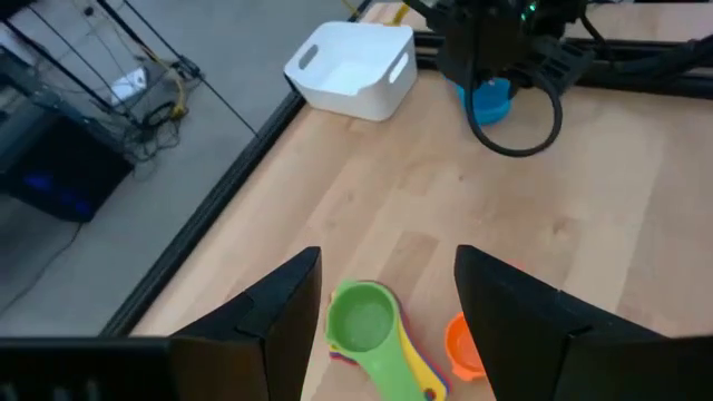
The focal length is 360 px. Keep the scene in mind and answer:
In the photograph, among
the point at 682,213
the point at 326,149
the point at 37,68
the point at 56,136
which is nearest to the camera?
the point at 682,213

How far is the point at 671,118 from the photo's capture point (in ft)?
1.390

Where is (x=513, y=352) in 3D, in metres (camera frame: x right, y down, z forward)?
(0.032, 0.031, 0.076)

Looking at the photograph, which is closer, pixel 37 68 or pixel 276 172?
pixel 276 172

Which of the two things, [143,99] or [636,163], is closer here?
[636,163]

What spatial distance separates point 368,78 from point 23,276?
2.592 metres

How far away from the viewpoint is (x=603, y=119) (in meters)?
0.453

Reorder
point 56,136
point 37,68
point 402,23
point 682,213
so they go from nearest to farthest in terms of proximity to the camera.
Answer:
1. point 682,213
2. point 402,23
3. point 56,136
4. point 37,68

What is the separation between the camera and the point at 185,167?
215.4cm

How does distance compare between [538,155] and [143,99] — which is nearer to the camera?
[538,155]

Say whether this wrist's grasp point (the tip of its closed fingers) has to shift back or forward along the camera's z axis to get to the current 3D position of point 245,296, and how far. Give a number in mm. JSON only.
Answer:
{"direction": "back", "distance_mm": 37}

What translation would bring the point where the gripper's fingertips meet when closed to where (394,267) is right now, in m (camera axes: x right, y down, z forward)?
(0.033, 0.059, 0.330)

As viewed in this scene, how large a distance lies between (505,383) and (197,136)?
8.196 feet

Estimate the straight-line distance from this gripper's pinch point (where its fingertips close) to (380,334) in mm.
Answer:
270

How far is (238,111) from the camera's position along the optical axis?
2.260m

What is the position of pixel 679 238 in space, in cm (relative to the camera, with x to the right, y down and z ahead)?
(31.7, 3.5, 35.5)

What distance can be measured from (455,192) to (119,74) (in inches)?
124.91

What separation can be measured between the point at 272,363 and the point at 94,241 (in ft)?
8.357

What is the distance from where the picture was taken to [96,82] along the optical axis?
2628mm

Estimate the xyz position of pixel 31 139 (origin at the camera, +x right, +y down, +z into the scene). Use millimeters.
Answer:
(-1729, -336, 1884)

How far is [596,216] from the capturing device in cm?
39.2

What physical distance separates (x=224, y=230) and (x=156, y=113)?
8.000ft

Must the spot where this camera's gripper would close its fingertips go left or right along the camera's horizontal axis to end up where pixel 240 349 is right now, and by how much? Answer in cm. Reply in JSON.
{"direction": "left", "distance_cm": 2.7}

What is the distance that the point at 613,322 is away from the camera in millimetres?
62

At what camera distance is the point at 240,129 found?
217.5cm

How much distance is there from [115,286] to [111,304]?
0.098 meters

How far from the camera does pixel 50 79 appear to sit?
2408mm
